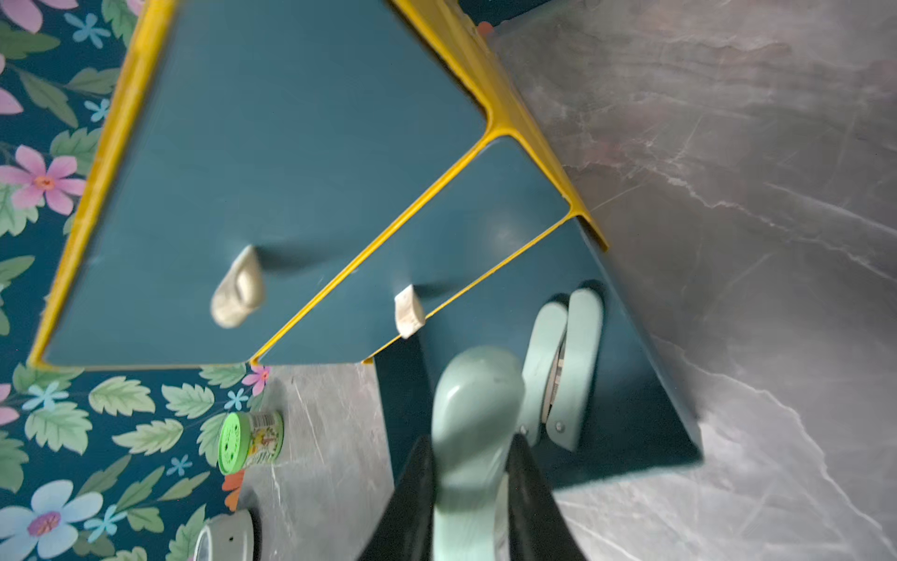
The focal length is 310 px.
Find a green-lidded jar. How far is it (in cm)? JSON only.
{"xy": [250, 439], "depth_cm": 39.7}
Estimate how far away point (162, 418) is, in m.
0.47
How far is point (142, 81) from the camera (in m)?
0.06
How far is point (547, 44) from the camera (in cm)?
29.7
